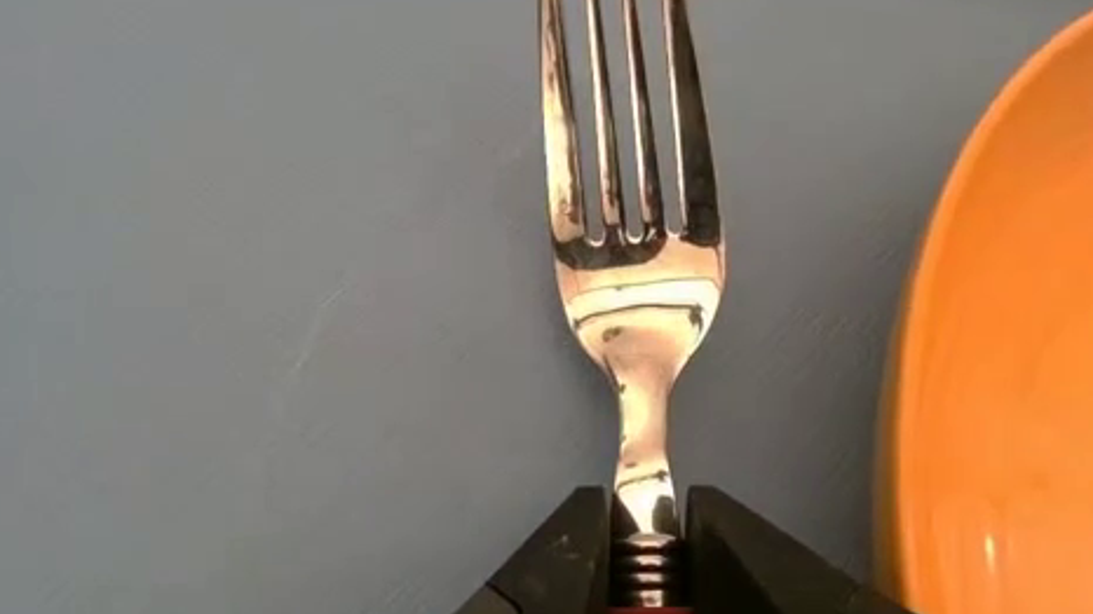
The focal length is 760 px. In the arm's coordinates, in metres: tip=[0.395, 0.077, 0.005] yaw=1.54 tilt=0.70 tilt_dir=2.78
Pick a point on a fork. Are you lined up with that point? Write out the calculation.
Fork: pixel (625, 235)
Going straight down, the gripper lands at: (639, 531)
Gap right in the picture: about 0.000 m
Gap up in the picture: about 0.048 m
Picture right, in the arm's axes = (cos(yaw), sin(yaw)) = (cos(1.54), sin(1.54)) = (0.031, 1.000)
Picture up, in the arm's axes = (-sin(yaw), cos(yaw)) = (-1.000, 0.031)
Move = gap right * picture right + gap up * picture up = 0.000 * (0.031, 1.000) + 0.048 * (-1.000, 0.031) = (-0.048, 0.001) m
Goal = tip + move = (0.395, 0.077) + (-0.048, 0.001) = (0.347, 0.078) m
Length of the move = sqrt((-0.048)^2 + 0.001^2) = 0.048 m
Lined up (within 0.02 m)? 0.048 >= 0.02, so no
